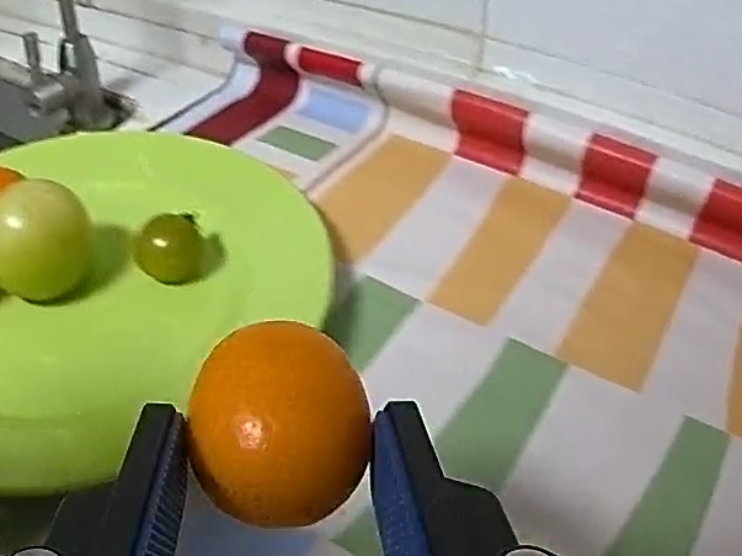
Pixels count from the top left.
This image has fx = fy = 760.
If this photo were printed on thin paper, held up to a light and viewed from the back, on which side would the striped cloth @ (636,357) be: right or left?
left
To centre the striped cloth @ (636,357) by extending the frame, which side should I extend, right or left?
right
